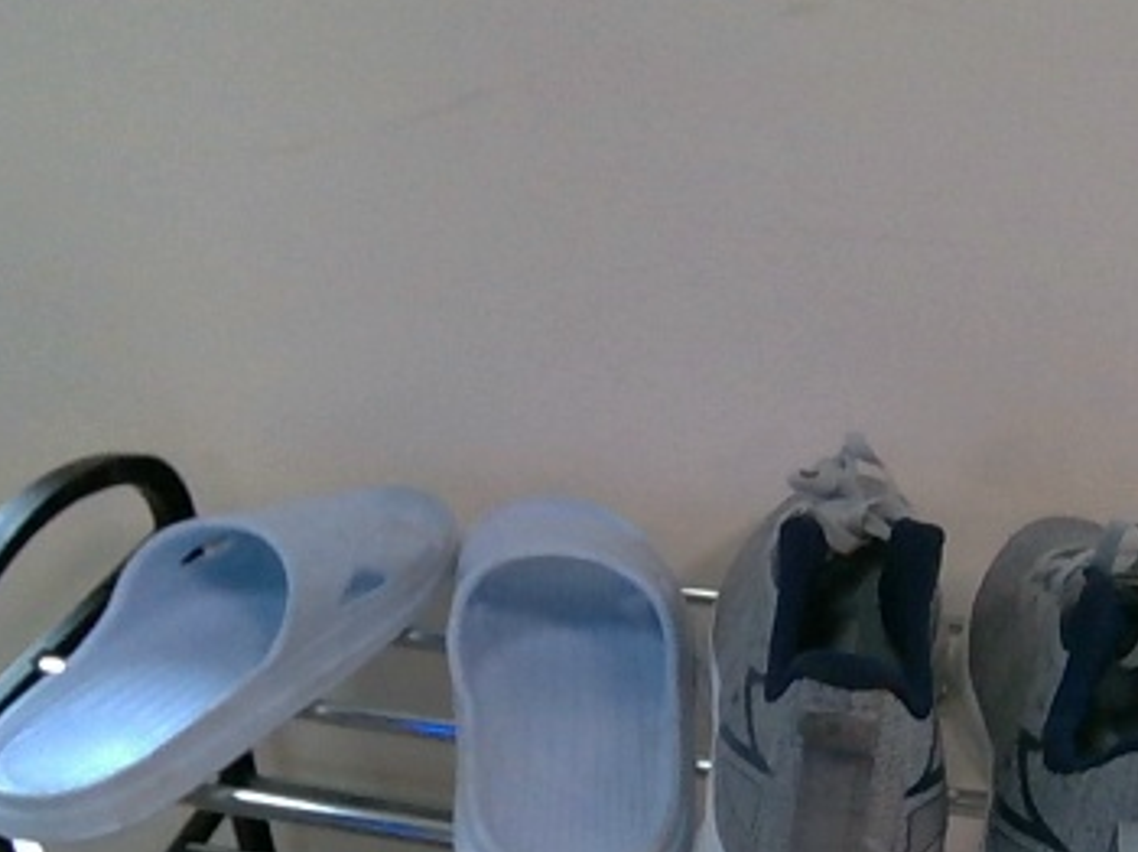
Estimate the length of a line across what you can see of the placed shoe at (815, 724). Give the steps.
Real size ≈ 6.6 cm
Edges: (717, 722), (935, 727)
Size in the image = √((935 - 717)² + (727 - 722)²) = 218 px
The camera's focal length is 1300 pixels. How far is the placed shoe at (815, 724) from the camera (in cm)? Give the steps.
Depth = focal length × real size / size in the image = 1300 × 6.6 / 218 = 39.4 cm
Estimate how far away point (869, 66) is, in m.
0.48
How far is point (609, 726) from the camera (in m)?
0.49
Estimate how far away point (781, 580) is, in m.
0.43
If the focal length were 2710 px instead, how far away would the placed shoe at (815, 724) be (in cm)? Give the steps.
Depth = focal length × real size / size in the image = 2710 × 6.6 / 218 = 82.0 cm
